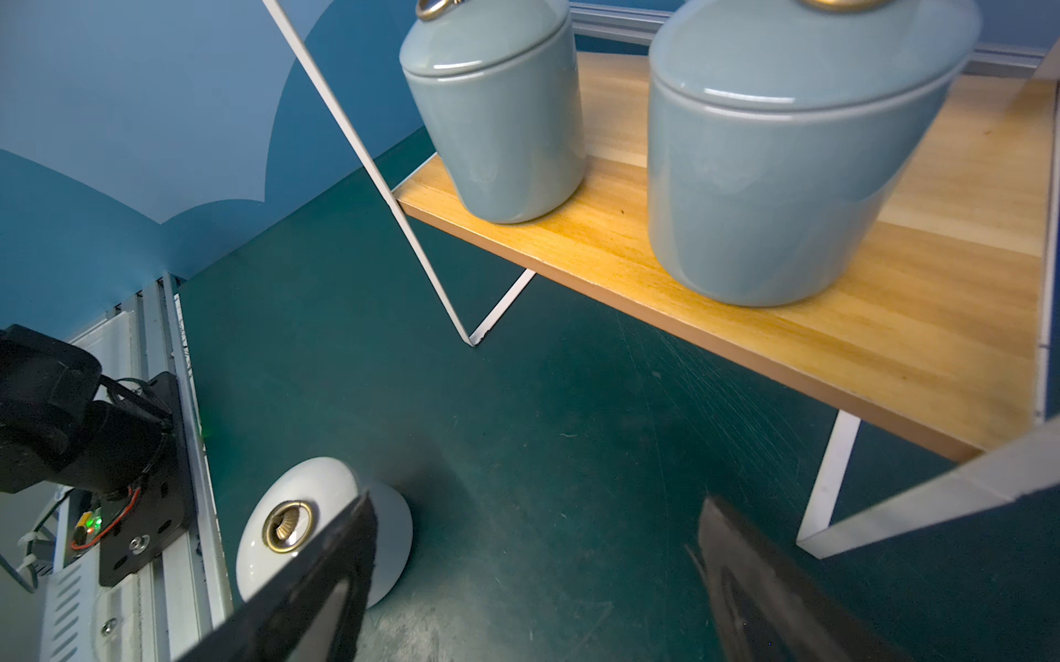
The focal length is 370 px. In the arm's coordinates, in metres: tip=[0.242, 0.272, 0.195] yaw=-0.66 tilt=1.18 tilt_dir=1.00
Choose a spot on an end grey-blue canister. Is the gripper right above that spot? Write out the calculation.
End grey-blue canister: at (487, 53)
Going straight down, the gripper lands at: (589, 599)
Gap right in the picture ≈ -0.007 m
Gap up in the picture ≈ 0.139 m
Picture right, in the arm's axes = (cos(yaw), sin(yaw)) = (cos(-0.66), sin(-0.66)) = (0.790, -0.613)
Picture up, in the arm's axes = (-sin(yaw), cos(yaw)) = (0.613, 0.790)
Move = gap right * picture right + gap up * picture up = -0.007 * (0.790, -0.613) + 0.139 * (0.613, 0.790) = (0.080, 0.114) m
Target = tip + move = (0.242, 0.272) + (0.080, 0.114) = (0.322, 0.386) m
Length of the move = sqrt(0.080^2 + 0.114^2) = 0.139 m
Lined up (within 0.02 m)? 0.139 >= 0.02, so no
